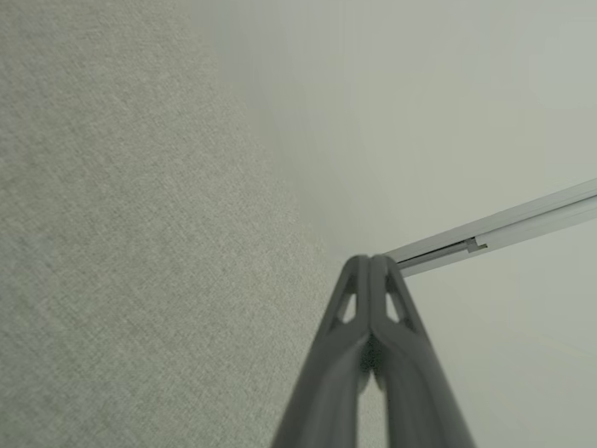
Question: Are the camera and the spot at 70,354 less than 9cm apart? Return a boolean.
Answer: False

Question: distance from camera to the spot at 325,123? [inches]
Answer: 27in.

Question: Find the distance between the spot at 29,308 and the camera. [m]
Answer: 0.17m.

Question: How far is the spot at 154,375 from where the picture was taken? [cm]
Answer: 20cm.

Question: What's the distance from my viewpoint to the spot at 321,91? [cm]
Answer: 68cm.

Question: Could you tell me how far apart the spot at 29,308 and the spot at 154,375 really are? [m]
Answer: 0.06m.

